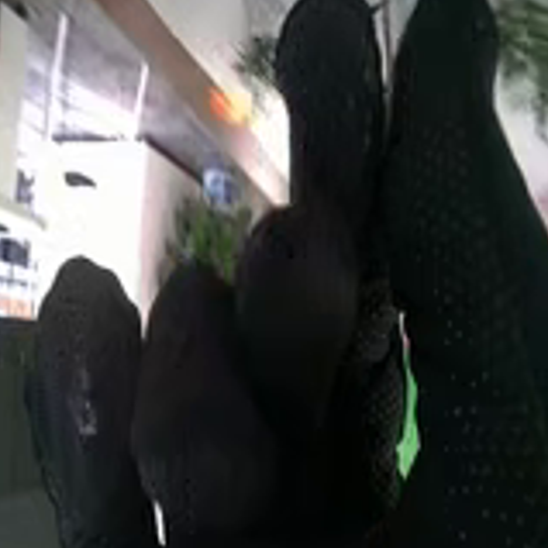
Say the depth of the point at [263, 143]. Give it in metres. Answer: About 0.2 m.
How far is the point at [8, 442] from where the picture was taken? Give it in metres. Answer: About 0.5 m.
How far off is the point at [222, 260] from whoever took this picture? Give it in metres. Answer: About 3.0 m.
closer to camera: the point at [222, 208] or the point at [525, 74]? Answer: The point at [525, 74].
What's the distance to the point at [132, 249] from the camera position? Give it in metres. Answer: About 2.9 m.
